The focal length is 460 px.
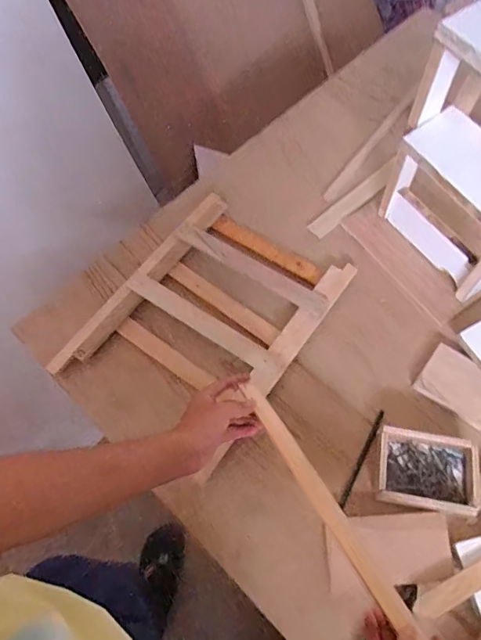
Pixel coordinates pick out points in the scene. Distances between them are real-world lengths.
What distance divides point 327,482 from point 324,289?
1.009ft

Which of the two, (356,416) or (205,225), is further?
(205,225)

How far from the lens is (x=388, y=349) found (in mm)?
742

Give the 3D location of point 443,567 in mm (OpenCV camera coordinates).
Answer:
(259, 317, 583)

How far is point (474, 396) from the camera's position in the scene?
0.684m

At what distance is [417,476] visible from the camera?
2.061 feet

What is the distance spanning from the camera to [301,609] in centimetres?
59.0

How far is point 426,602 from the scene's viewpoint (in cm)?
56.3

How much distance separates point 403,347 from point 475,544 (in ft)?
0.960

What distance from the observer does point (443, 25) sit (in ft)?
1.622

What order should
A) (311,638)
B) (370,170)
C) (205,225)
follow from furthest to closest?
(370,170)
(205,225)
(311,638)

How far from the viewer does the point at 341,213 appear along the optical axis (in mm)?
856

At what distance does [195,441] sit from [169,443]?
3.0 centimetres

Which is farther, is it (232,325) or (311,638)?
(232,325)

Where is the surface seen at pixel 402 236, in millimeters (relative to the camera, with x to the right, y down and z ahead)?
(288, -148, 811)

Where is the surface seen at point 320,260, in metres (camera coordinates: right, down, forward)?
(0.146, -0.108, 0.832)

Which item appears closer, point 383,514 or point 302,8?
point 383,514

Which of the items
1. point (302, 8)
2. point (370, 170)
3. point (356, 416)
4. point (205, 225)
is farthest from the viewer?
point (302, 8)

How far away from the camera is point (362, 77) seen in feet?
3.395

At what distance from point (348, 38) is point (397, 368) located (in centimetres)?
167.4

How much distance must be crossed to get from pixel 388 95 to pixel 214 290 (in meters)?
0.632

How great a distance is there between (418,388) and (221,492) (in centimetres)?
33.6

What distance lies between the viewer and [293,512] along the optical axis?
62.5 cm
